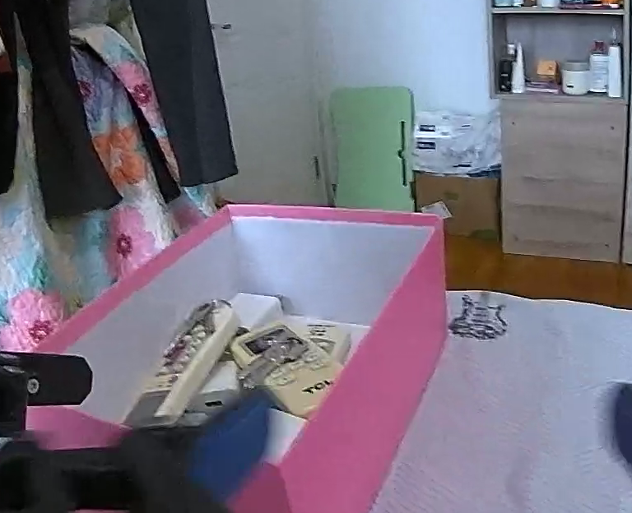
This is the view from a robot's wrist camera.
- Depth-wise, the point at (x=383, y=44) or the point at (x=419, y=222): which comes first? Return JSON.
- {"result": "point at (x=419, y=222)"}
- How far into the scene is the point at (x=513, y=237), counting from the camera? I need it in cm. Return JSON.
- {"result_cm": 223}
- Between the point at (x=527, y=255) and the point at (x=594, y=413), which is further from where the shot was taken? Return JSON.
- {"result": "point at (x=527, y=255)"}
